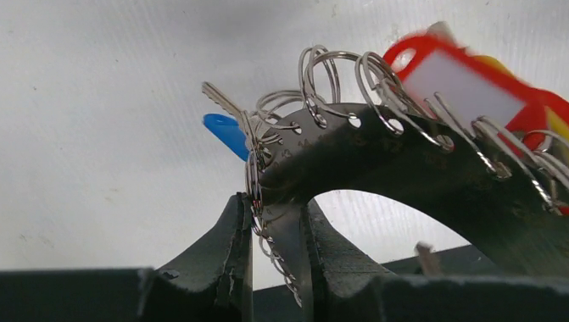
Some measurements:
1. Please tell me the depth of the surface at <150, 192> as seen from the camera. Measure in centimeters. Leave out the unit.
29.2
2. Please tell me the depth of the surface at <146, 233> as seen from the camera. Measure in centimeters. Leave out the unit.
31.5
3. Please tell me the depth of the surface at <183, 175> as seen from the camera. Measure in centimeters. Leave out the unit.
28.4
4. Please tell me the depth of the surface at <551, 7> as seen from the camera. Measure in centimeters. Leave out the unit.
21.9
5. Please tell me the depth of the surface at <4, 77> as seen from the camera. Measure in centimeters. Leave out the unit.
24.3
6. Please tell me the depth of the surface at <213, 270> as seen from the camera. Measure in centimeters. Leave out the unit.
7.4
